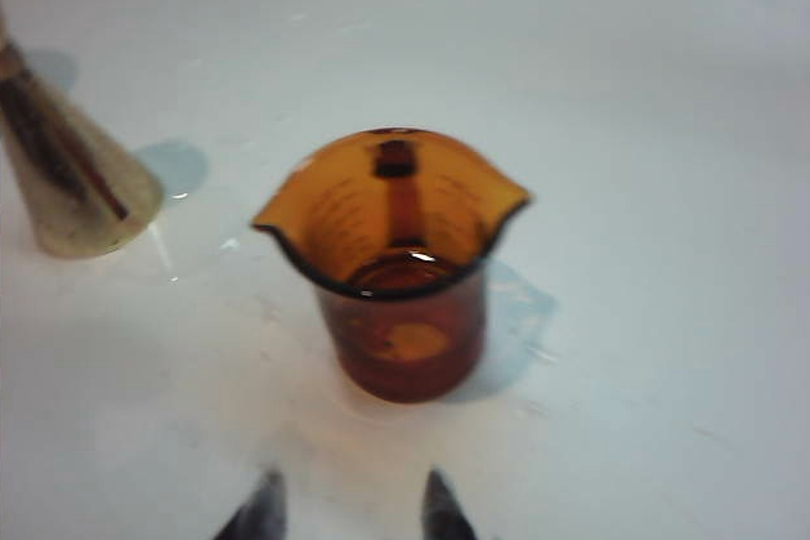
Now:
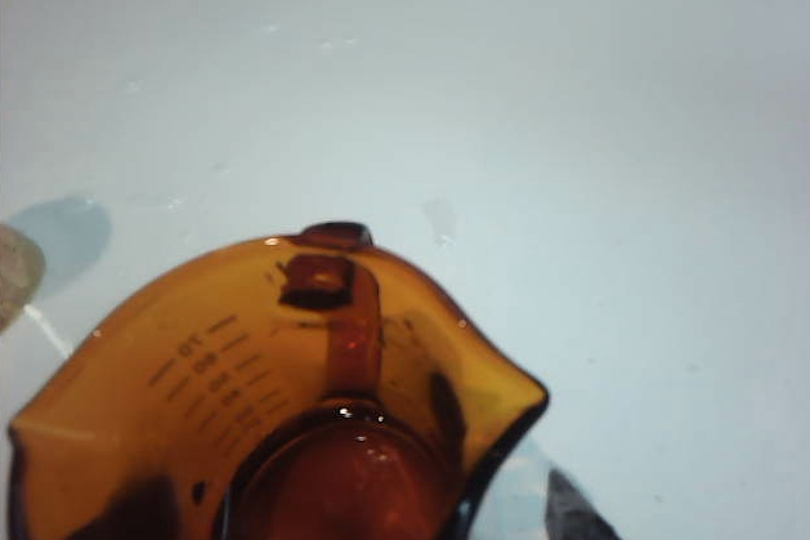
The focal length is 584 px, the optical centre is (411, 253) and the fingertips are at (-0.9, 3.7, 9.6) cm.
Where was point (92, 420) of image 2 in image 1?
[292, 224]
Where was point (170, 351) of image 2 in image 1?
[321, 194]
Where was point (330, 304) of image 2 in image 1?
[399, 173]
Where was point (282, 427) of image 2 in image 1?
[367, 264]
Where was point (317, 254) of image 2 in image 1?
[392, 140]
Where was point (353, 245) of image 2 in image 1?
[412, 135]
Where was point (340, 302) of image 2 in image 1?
[405, 171]
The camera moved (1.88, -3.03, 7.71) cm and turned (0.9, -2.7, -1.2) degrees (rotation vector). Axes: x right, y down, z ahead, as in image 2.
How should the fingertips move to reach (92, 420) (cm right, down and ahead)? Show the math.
In image 1: (292, 224)
Lens distortion: small
With the camera's turn undone = (292, 224) rotated by (-0.9, 2.7, 1.2) degrees = (321, 231)
Shift in x = 321 - 92 = 229 px
Pixels from centre = 321 - 411 = -90 px
Depth = (focal length · move right - pixels from centre · move ahead) / shift = (584 · 1.88 - (-90) · 7.71) / 229 = (1097.92 - (-693.9)) / 229 = 1791.82 / 229 = 7.8 cm
Right of the camera = (x - centre x) · depth / focal length = (92 - 411) · 7.8 / 584 = -4.3 cm
Down from the camera = (y - centre y) · depth / focal length = (420 - 253) · 7.8 / 584 = 2.2 cm
From the fingertips = (right, down, depth) - fingertips = (-4.3, 2.2, 7.8) - (-0.9, 3.7, 9.6) = (-3.4, -1.5, -1.8) cm
Would closing now pinch that exact spot? no
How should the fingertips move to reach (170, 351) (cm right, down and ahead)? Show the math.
In image 1: (321, 194)
Lens distortion: small
With the camera's turn undone = (321, 194) rotated by (-0.9, 2.7, 1.2) degrees = (350, 202)
Shift in x = 350 - 170 = 180 px
Pixels from centre = 350 - 411 = -61 px
Depth = (focal length · move right - pixels from centre · move ahead) / shift = (584 · 1.88 - (-61) · 7.71) / 180 = (1097.92 - (-470.31)) / 180 = 1568.23 / 180 = 8.7 cm
Right of the camera = (x - centre x) · depth / focal length = (170 - 411) · 8.7 / 584 = -3.6 cm
Down from the camera = (y - centre y) · depth / focal length = (351 - 253) · 8.7 / 584 = 1.5 cm
From the fingertips = (right, down, depth) - fingertips = (-3.6, 1.5, 8.7) - (-0.9, 3.7, 9.6) = (-2.7, -2.2, -0.9) cm
Would closing now pinch that exact spot? no
